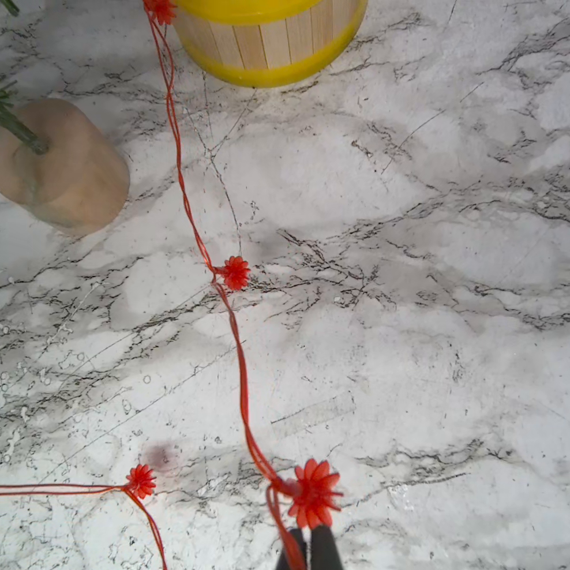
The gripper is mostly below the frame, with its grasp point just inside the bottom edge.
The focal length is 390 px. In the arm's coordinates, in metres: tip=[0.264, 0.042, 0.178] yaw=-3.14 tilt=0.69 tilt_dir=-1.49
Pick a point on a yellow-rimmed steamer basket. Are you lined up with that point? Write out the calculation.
Yellow-rimmed steamer basket: pixel (259, 41)
Going straight down, the gripper lands at: (325, 475)
Offset right in the picture ~ -0.045 m
Offset up in the picture ~ 0.272 m
Picture right, in the arm's axes = (cos(yaw), sin(yaw)) = (cos(-3.14), sin(-3.14)) = (-1.000, -0.002)
Picture up, in the arm's axes = (-sin(yaw), cos(yaw)) = (0.002, -1.000)
Move = offset right * picture right + offset up * picture up = -0.045 * (-1.000, -0.002) + 0.272 * (0.002, -1.000) = (0.046, -0.272) m
Target = tip + move = (0.264, 0.042) + (0.046, -0.272) = (0.310, -0.230) m
Length of the move = sqrt(0.046**2 + (-0.272)**2) = 0.276 m
Lined up (within 0.02 m)? 0.276 >= 0.02, so no
